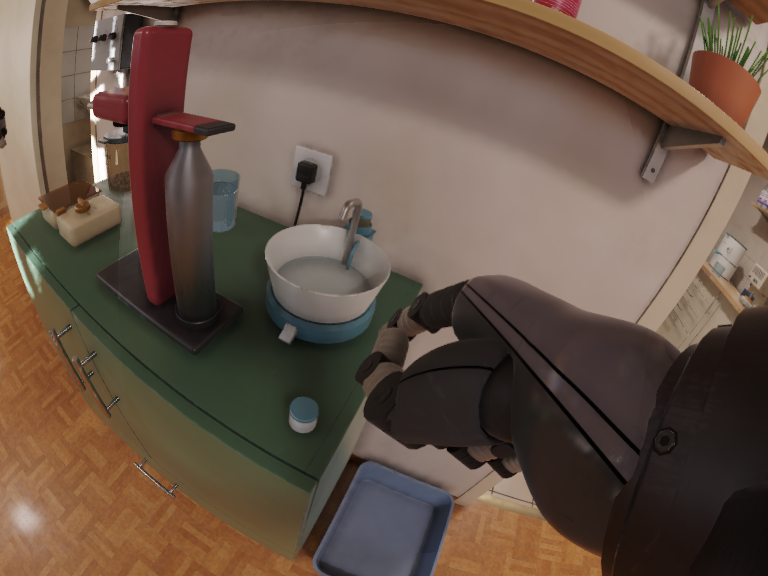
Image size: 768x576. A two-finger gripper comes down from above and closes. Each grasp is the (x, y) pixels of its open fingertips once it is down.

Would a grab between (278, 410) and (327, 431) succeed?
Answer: Yes

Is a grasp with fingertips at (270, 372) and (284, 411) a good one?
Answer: No

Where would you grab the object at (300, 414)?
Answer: [[280, 415], [325, 423]]

